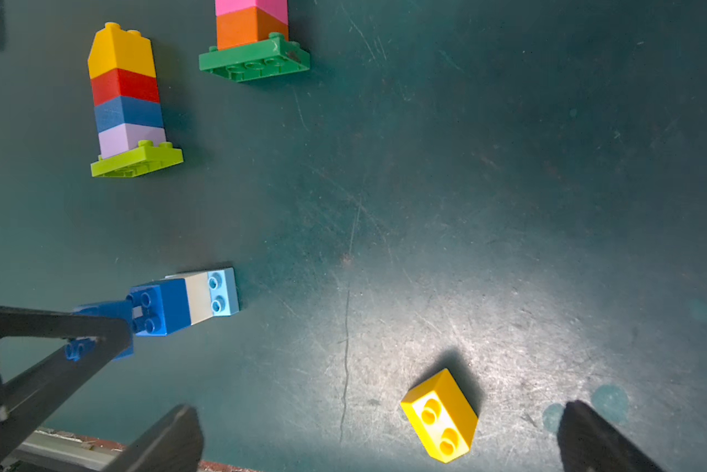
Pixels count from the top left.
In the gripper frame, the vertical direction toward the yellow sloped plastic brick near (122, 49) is up.
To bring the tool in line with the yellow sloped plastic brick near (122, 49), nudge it left.
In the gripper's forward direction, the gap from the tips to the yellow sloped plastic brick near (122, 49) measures 23.6 cm.
